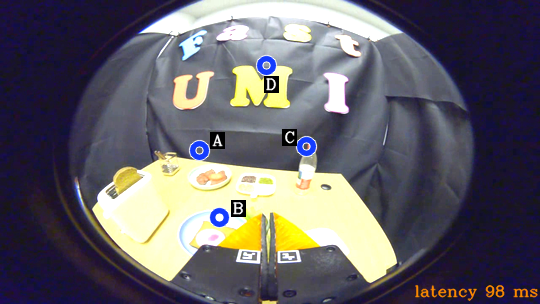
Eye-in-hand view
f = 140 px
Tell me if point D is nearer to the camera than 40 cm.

No

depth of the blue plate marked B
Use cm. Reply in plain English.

The range from the camera to the blue plate marked B is 34.9 cm.

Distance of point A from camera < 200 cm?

Yes

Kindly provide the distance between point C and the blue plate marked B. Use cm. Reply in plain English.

From point C to the blue plate marked B it is 68.3 cm.

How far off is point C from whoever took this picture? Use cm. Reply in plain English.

The camera sees point C at a depth of 84.7 cm.

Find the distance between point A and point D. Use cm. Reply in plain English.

In the real scene, point A and point D are separated by 78.0 cm, point to point.

